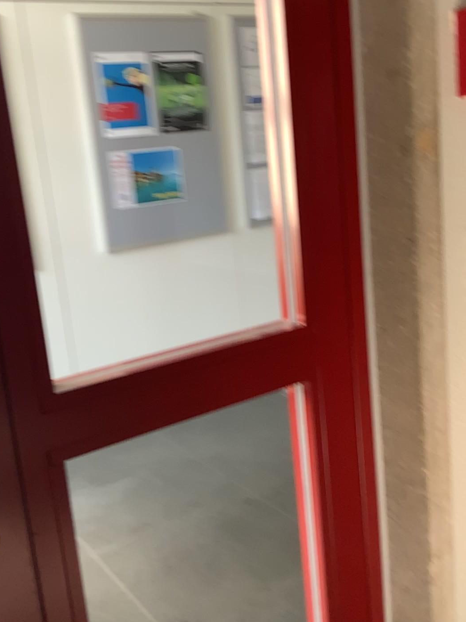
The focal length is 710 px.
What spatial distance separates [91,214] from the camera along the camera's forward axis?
12.1 feet

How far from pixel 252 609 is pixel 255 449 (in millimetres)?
1189

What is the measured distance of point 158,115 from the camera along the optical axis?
12.6ft

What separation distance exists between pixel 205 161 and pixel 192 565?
240cm

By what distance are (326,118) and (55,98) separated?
276 centimetres

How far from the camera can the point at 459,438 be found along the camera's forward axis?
1293 millimetres

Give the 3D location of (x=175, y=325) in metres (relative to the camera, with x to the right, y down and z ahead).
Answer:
(-0.34, 0.08, 4.12)

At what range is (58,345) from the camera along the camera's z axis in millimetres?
3752

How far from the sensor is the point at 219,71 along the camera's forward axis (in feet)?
13.2

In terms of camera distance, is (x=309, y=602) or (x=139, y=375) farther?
(x=309, y=602)

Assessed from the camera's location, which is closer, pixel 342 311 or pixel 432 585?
pixel 342 311

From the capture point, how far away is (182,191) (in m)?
4.00

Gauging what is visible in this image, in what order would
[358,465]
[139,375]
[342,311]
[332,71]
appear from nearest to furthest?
[139,375] < [332,71] < [342,311] < [358,465]

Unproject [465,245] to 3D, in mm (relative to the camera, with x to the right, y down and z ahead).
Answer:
(396, -112, 1218)

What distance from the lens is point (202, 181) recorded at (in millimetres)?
4079

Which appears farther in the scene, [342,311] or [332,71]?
[342,311]

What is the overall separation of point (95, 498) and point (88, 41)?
7.37 ft

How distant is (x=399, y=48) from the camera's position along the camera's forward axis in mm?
1034

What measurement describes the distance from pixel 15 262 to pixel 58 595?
44 centimetres

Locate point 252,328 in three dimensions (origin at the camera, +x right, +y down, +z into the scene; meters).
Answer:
(0.03, 0.03, 1.04)

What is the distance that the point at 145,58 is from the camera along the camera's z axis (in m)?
3.75

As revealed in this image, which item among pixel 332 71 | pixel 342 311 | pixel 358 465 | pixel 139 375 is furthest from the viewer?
pixel 358 465

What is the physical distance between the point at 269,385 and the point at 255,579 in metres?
1.43
